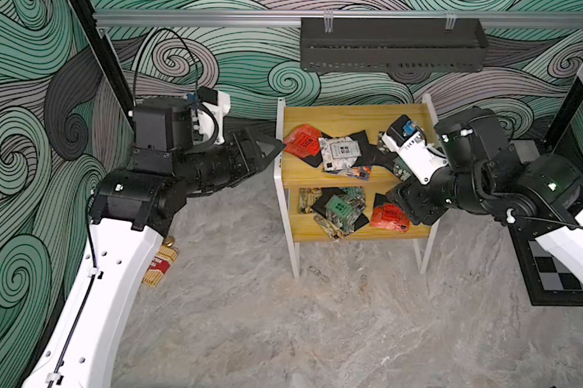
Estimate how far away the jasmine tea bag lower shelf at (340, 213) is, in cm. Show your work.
Edges: (314, 213), (365, 213)
Real span ≈ 10.6 cm
Span in pixels = 365 − 314 = 51 px
Focal length ≈ 430 px
Distance from the camera = focal length × real span / span in pixels = 430 × 10.6 / 51 = 89.4 cm
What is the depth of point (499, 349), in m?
0.862
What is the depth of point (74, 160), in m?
0.939
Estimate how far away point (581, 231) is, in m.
0.414
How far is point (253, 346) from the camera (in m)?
0.859
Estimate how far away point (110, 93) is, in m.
1.104
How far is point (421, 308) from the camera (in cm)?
92.0
